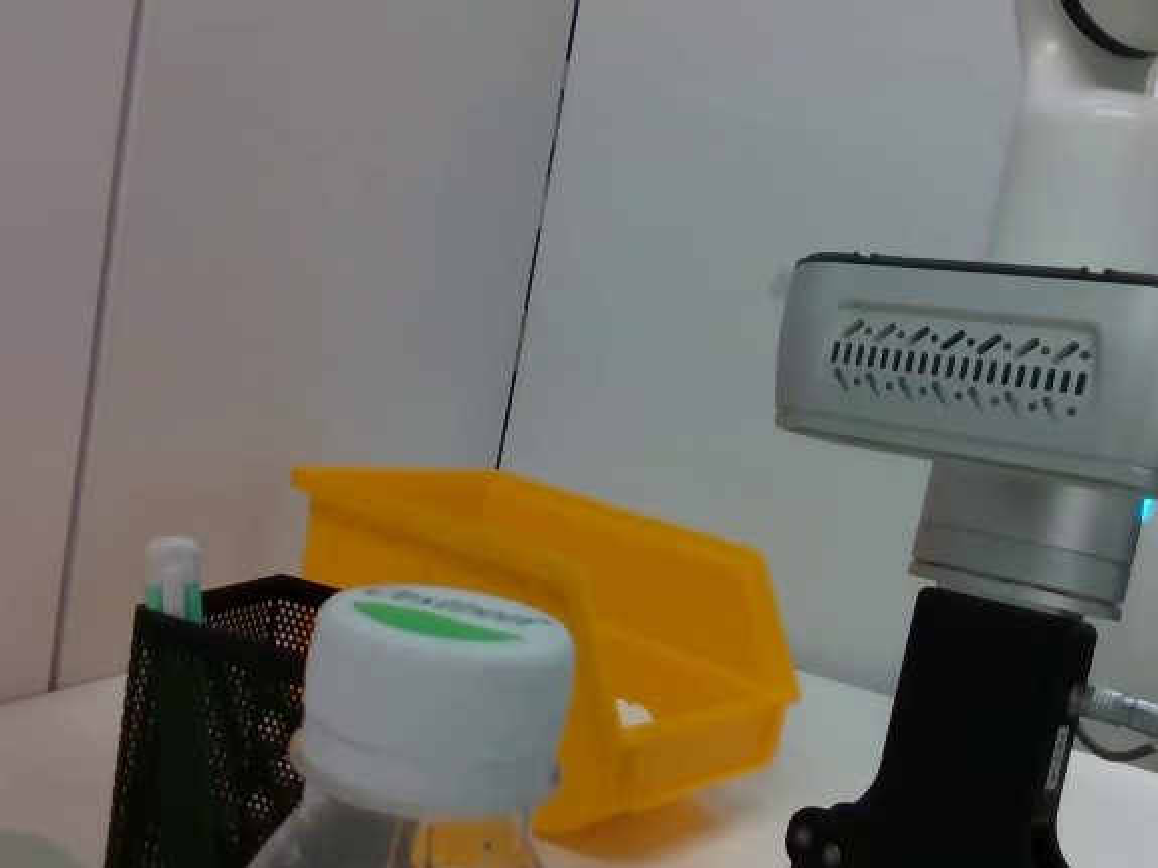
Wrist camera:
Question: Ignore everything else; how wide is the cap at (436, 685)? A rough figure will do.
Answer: 3 centimeters

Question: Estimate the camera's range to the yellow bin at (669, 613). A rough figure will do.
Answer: 63 centimeters

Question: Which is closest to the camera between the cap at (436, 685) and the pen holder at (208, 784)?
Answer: the cap

